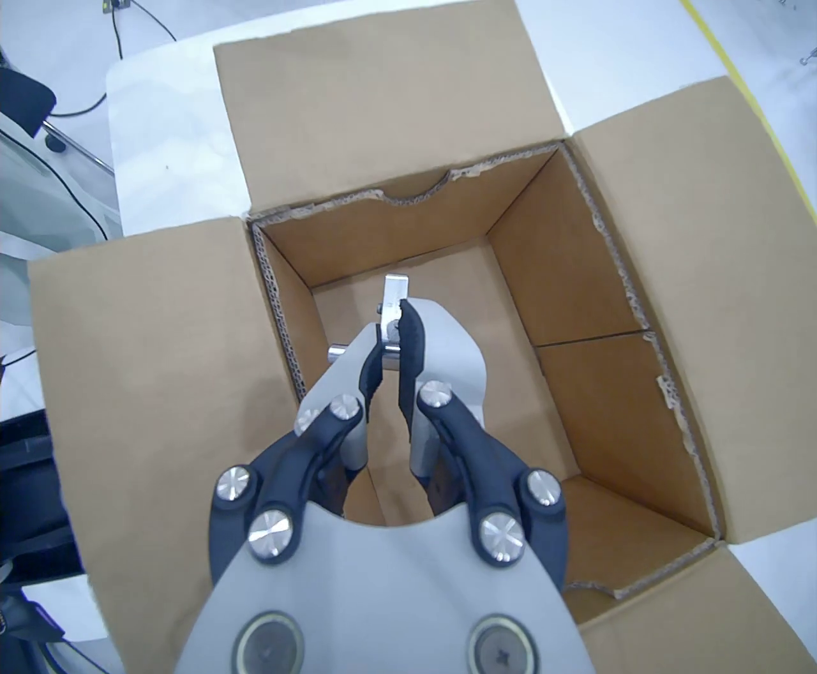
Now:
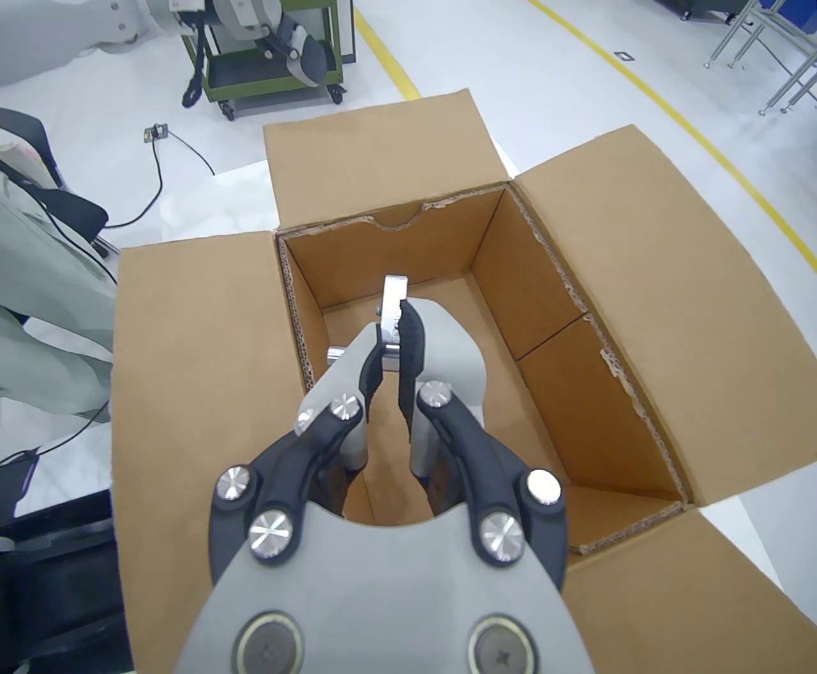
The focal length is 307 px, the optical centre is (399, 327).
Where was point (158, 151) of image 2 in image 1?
[119, 24]
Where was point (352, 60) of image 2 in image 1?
out of view
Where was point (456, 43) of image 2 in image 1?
out of view
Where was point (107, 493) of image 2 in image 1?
hidden
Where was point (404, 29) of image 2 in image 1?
out of view
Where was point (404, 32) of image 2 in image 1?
out of view
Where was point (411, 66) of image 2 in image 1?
out of view
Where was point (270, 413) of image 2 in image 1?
[217, 343]
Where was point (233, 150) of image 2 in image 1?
[203, 25]
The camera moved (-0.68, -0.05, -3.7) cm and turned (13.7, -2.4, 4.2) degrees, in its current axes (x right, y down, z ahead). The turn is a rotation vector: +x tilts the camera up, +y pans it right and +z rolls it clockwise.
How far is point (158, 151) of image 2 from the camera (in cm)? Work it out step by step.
Same point in image 1: (119, 24)
Lens distortion: too large to triangulate
Depth ≈ 124.1 cm
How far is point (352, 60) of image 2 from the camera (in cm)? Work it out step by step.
Same point in image 1: out of view, so can't triangulate
Depth ≈ 152.9 cm
